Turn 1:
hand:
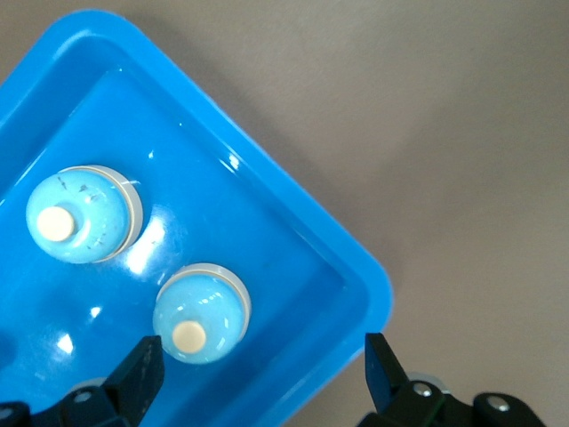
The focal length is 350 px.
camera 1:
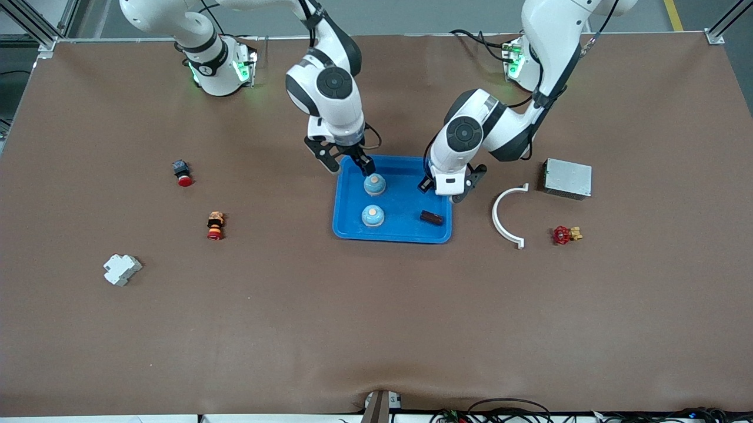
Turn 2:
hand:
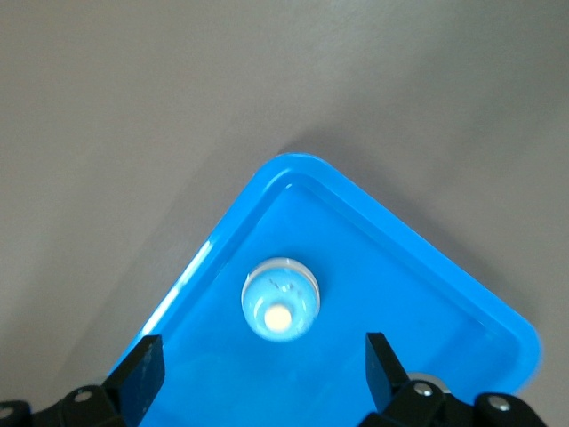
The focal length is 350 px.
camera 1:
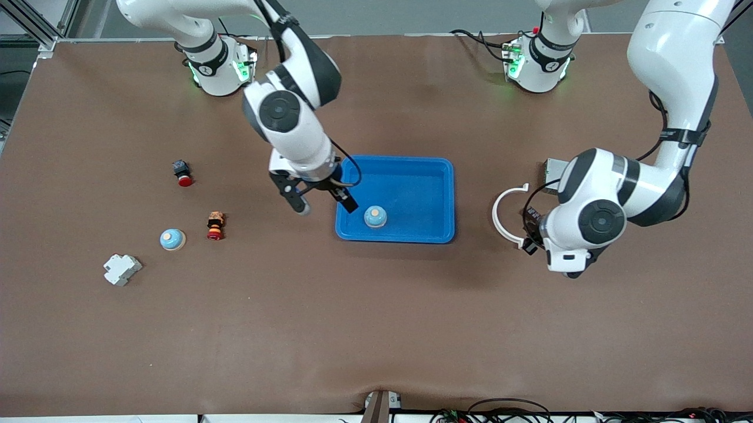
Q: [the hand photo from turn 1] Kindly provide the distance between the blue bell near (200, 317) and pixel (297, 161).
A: From the blue bell near (200, 317) to pixel (297, 161) it is 11.6 cm.
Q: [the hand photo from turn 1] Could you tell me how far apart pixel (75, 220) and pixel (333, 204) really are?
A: Measured in 3D, the distance from pixel (75, 220) to pixel (333, 204) is 15.7 cm.
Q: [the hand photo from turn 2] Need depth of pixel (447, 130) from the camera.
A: The distance between the camera and pixel (447, 130) comes out to 26.4 cm.
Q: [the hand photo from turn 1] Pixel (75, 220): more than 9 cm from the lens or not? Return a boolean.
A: True
